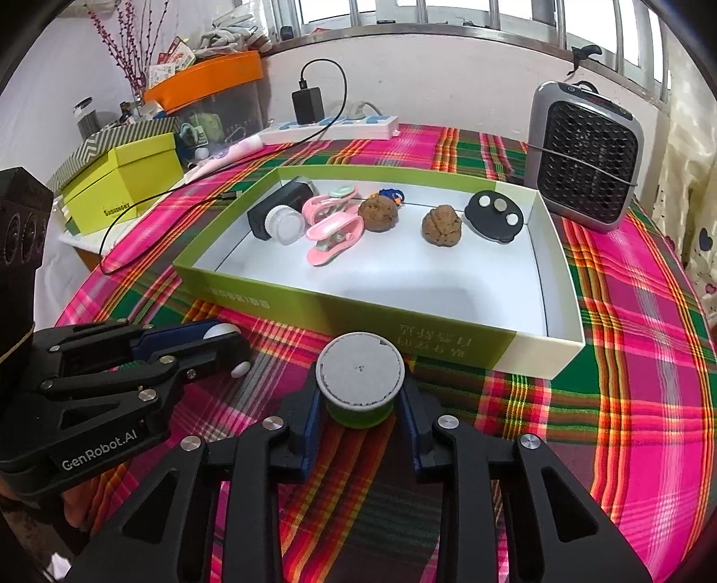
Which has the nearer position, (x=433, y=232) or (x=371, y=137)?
(x=433, y=232)

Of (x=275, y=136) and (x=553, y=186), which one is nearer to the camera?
(x=553, y=186)

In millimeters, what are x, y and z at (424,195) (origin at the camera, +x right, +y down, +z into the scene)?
(56, -88, 214)

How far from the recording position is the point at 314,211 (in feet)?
0.662

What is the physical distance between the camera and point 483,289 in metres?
0.159

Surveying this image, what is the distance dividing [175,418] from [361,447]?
4.21 inches

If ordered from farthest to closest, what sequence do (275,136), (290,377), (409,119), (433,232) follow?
(409,119)
(275,136)
(433,232)
(290,377)

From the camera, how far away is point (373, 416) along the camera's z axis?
10.5 centimetres

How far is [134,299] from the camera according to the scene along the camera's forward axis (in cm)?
19.6

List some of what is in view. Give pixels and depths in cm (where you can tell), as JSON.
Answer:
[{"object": "grey fan heater", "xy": [583, 157]}, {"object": "white power strip", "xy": [332, 123], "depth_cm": 38.3}, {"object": "green spool", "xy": [360, 375], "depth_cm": 10.0}, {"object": "yellow-green box", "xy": [121, 184]}]

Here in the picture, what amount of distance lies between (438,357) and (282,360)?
8.1cm

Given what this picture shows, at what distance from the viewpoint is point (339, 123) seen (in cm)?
38.1

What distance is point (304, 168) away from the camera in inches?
9.13

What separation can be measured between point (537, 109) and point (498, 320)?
195 mm

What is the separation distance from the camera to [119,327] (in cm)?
11.9

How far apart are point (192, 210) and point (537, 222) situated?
14.50 inches

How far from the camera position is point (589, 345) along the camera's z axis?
12.3 cm

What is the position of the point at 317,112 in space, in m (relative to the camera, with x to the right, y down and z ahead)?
(-0.069, -0.325, 0.392)
